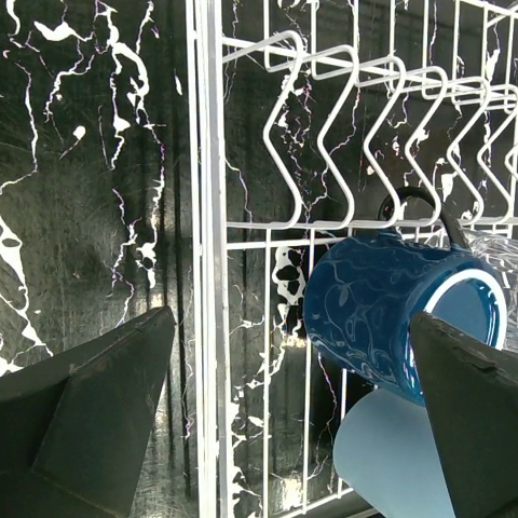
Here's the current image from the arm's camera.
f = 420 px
Tell me the gap between the fingertips and the dark blue cup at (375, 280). No need to be exact.
8 centimeters
